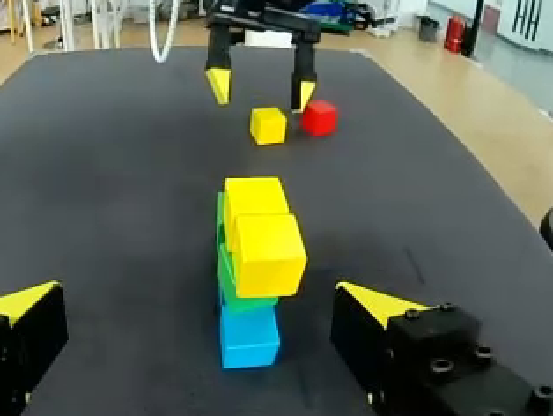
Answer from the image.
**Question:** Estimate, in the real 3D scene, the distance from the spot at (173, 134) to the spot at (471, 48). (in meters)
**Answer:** 4.613 meters.

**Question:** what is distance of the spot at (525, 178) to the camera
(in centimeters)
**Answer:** 192.5 centimeters.

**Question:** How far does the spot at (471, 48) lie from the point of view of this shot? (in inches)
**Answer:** 150.0 inches.

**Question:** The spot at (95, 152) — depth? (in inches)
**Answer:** 14.0 inches.

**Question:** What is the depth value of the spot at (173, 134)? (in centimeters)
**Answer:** 39.9 centimeters.

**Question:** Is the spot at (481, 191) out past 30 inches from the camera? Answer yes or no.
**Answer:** No.

